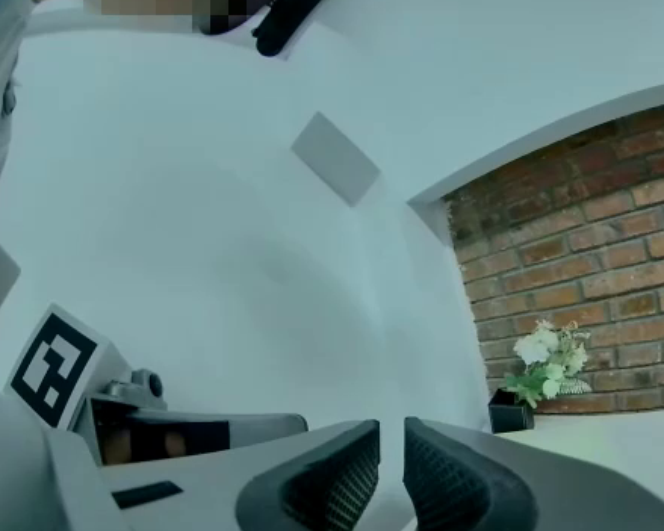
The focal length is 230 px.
What's the camera depth reading for pixel column 248, row 155?
=> ~23.5 inches
I want to know how far pixel column 200, row 211 is from the potted plant at pixel column 548, row 363.
=> ~31.9 inches
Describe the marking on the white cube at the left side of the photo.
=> black and white square fiducial pattern
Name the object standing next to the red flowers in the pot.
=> the flowers are white, not red; a brick wall is behind them
Tell me if the potted plant at pixel column 548, row 363 is nearer to the camera than 28 inches. (yes/no)
=> yes
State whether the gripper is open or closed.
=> The gripper is slightly open, with a narrow gap between its jaws.
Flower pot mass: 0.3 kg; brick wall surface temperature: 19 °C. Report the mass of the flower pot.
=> The flower pot has a mass of 0.3 kg.
